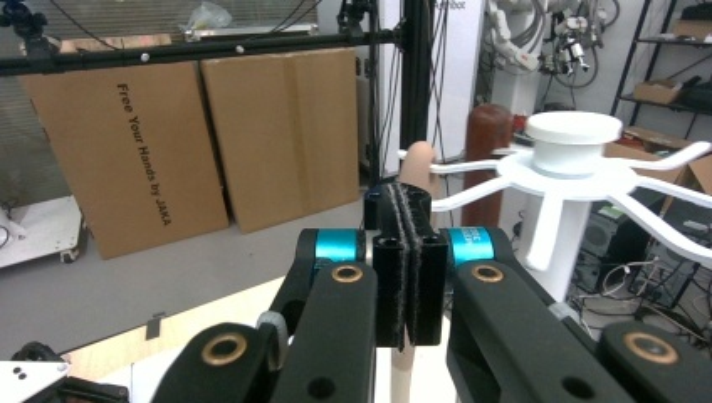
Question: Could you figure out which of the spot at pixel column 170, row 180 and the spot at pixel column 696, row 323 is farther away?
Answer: spot at pixel column 170, row 180

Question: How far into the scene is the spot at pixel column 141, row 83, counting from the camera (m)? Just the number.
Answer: 1.55

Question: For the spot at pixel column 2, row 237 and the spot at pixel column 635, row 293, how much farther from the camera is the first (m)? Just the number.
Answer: 0.35

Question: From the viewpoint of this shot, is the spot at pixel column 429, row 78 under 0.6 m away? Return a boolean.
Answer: false

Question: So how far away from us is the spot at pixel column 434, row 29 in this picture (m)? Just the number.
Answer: 1.23

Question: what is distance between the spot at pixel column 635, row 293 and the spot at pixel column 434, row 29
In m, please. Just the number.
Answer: 1.29

